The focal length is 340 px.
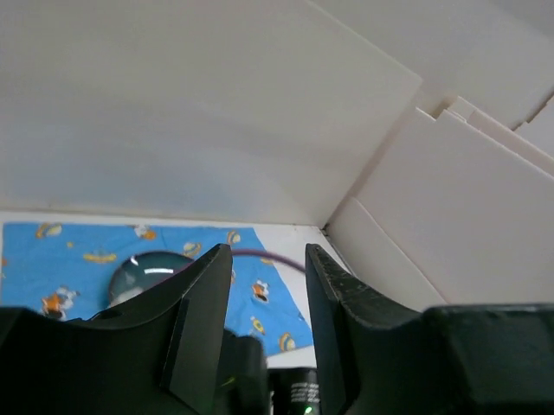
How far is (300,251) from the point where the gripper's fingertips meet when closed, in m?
0.855

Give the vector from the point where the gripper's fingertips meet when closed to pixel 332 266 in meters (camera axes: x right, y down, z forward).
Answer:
(0.023, 0.002, -0.037)

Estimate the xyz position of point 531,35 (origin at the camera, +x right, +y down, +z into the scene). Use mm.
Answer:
(770, -543, 1025)

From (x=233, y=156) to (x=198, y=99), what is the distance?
170 millimetres

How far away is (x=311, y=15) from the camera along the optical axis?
2.140 feet

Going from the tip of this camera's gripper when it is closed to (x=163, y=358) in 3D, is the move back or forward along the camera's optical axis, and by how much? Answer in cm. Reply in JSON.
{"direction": "back", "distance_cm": 8.1}

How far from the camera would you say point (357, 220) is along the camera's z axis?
1.112 meters

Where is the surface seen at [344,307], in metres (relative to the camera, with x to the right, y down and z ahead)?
(0.015, 0.022, 0.078)

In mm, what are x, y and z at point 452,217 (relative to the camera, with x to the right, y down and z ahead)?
(448, 13, 874)

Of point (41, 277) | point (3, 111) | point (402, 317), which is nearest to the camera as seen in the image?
point (402, 317)

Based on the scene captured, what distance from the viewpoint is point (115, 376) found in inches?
2.12

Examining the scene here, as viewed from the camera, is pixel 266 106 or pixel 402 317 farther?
pixel 266 106

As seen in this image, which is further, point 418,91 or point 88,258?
point 418,91

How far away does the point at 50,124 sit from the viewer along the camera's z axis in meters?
0.566

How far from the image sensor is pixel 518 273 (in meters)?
0.754

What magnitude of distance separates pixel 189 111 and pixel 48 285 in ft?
1.306

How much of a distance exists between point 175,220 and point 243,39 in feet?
1.452

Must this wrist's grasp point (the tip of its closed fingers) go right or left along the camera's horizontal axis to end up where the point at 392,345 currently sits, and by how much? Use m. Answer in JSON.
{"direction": "right", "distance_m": 0.021}

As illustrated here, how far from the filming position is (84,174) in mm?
653

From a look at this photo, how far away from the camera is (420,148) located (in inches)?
37.29

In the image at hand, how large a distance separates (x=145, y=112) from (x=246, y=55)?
21.9 centimetres

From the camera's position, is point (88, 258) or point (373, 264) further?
point (373, 264)

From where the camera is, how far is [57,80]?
52.9cm

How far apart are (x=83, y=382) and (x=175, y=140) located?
2.295ft

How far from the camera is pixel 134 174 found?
0.704 m

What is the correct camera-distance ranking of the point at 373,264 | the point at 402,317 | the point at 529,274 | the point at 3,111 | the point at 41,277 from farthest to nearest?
1. the point at 373,264
2. the point at 529,274
3. the point at 41,277
4. the point at 3,111
5. the point at 402,317

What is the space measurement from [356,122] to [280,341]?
23.28 inches
